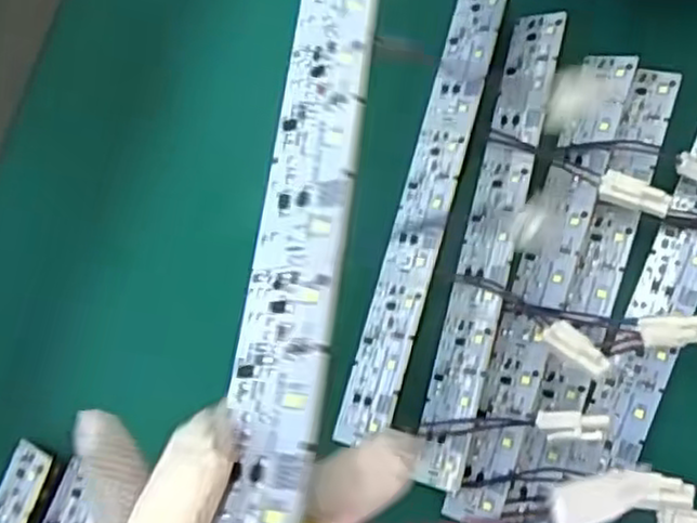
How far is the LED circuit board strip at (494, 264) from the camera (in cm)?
29.7
